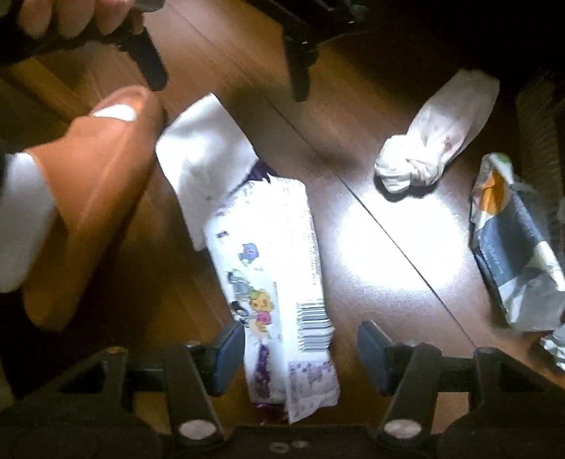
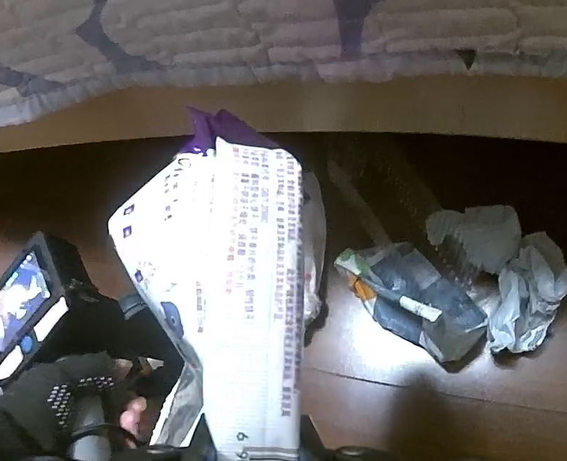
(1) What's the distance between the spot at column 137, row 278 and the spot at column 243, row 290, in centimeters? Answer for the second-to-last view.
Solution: 13.9
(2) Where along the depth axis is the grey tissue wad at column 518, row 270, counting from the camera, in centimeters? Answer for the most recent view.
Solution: 35.9
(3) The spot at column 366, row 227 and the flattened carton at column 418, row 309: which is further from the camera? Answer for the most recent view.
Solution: spot at column 366, row 227
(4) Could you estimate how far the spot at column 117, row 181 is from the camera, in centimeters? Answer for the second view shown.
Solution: 58.9
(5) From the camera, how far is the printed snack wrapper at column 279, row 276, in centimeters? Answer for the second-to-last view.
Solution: 21.4
